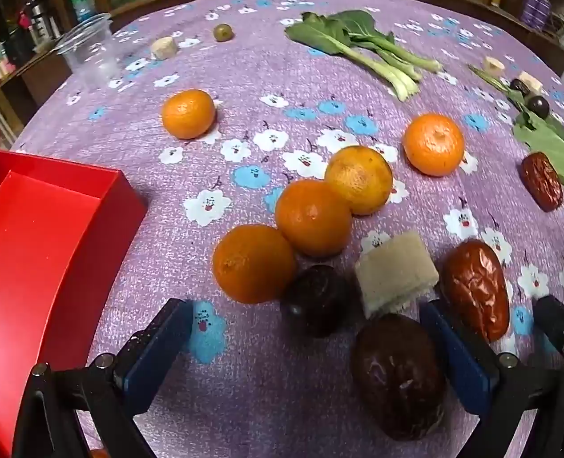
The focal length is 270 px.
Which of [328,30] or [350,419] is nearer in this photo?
[350,419]

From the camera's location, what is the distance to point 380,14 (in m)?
0.309

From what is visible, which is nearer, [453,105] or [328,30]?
[453,105]

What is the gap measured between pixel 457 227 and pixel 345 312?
0.079 metres

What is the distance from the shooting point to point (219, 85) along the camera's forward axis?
0.204 metres

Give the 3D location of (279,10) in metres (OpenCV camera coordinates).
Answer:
(-0.012, -0.330, 0.319)

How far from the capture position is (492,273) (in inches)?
3.31

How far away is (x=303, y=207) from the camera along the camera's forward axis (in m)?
0.103

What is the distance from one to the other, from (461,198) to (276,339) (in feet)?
0.407

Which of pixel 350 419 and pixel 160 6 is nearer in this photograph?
pixel 350 419

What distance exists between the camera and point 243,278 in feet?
0.308

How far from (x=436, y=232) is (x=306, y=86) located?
0.146 meters

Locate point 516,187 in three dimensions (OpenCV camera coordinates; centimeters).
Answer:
(15.7, -2.7, 13.3)

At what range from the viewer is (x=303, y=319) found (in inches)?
3.69

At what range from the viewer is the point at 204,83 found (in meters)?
0.209

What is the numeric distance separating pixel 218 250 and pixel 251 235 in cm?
1.3

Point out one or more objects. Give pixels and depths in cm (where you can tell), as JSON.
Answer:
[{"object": "dark brown date", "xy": [399, 375], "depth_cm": 7.2}, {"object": "glossy red date", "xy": [477, 289], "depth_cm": 8.5}, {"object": "pale cut block", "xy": [396, 273], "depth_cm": 8.9}, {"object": "red tray", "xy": [32, 260]}, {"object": "clear plastic cup", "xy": [87, 51]}, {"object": "small dark plum", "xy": [319, 300], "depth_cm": 9.5}]

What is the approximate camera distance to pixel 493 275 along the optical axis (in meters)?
0.084
